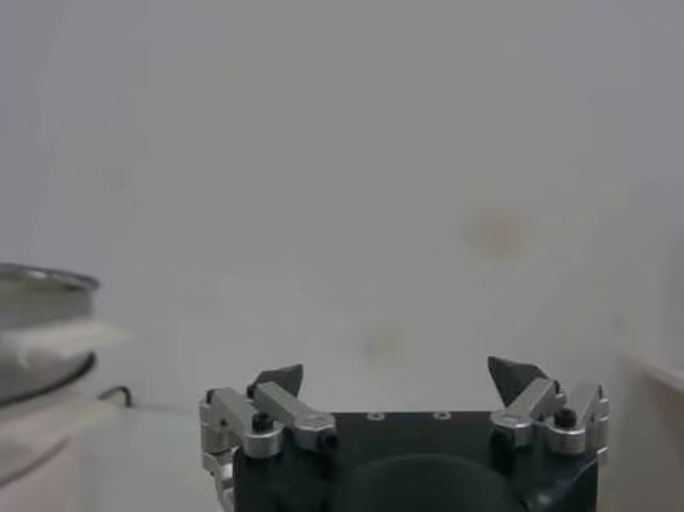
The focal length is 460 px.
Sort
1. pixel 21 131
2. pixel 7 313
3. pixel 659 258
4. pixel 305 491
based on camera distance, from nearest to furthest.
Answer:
1. pixel 305 491
2. pixel 7 313
3. pixel 659 258
4. pixel 21 131

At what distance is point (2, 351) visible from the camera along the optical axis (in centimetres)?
31.6

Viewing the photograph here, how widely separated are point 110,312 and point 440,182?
0.53 m

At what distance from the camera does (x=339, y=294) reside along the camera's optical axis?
2.242 ft

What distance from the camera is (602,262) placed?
0.65 metres

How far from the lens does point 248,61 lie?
0.70 metres

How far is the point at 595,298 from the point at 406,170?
13.36 inches

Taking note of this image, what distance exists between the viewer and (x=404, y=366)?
26.64 inches

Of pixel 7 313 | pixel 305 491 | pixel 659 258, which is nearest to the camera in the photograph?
pixel 305 491

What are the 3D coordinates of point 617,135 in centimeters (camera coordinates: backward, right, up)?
(-64.4, 40.5, 17.7)

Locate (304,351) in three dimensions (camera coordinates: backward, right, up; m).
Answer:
(-0.689, -0.055, -0.142)

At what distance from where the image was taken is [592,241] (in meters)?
0.65

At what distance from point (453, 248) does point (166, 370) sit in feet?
1.53

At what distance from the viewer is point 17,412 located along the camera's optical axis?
325mm

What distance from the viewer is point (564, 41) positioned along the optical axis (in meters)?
0.65

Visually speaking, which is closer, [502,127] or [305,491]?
[305,491]

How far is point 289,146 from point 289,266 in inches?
6.96

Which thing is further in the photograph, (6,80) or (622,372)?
(6,80)

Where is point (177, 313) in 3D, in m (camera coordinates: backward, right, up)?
(-0.706, -0.245, -0.087)

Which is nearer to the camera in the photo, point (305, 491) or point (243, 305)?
point (305, 491)

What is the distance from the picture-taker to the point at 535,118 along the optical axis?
65.3 cm

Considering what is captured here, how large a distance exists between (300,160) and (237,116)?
0.12 metres

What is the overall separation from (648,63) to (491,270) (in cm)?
38.3
